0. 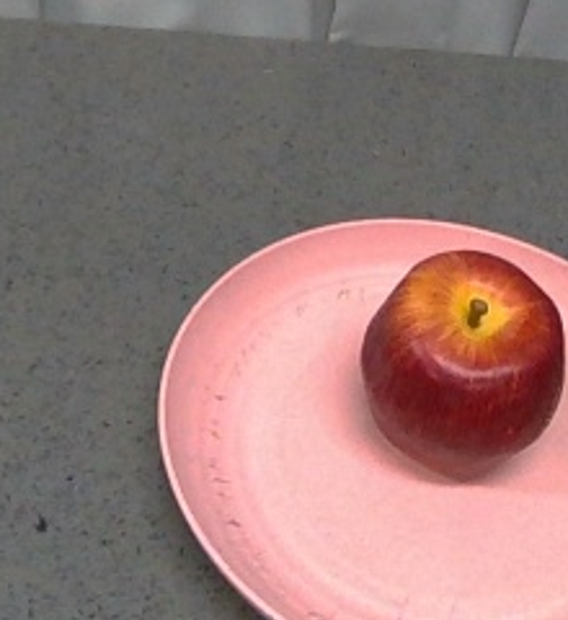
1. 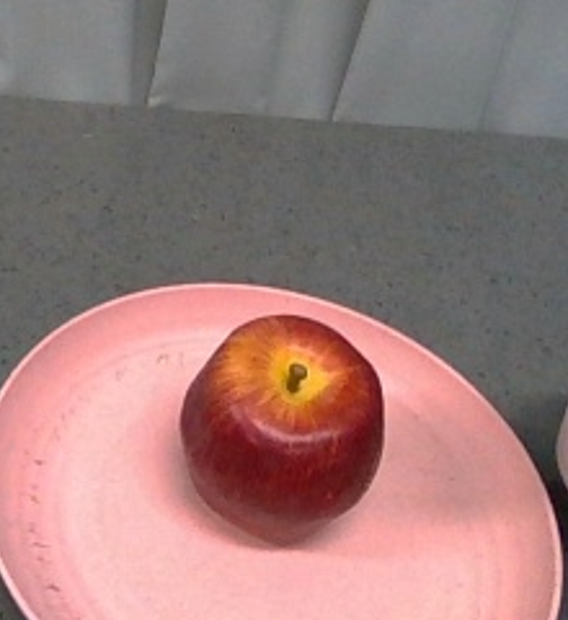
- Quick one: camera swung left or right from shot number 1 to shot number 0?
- left
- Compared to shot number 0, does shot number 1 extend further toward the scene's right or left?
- right
